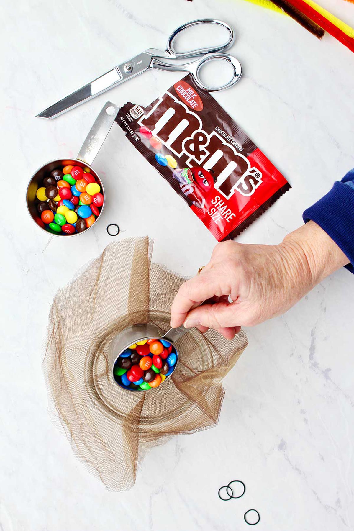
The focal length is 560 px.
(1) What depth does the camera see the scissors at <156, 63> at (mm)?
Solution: 610mm
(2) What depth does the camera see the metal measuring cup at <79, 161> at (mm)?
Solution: 583mm
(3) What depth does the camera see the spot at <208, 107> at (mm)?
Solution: 616mm
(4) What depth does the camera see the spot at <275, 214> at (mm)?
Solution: 622mm
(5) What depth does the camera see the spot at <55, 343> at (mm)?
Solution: 583mm
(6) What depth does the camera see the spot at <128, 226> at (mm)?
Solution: 619mm
